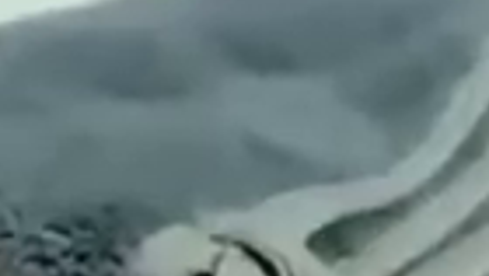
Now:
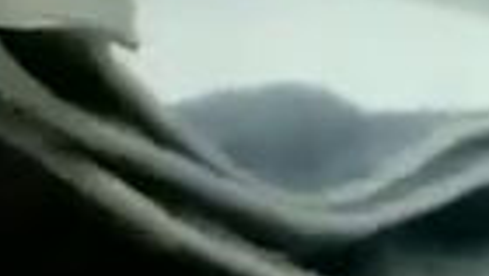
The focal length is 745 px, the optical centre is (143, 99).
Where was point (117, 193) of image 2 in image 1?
moved
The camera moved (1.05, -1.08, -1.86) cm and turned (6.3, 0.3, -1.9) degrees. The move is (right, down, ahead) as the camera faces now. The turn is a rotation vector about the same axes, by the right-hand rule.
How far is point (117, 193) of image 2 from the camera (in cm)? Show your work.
In image 1: it moved, so can't triangulate
Depth by eye: about 13.1 cm
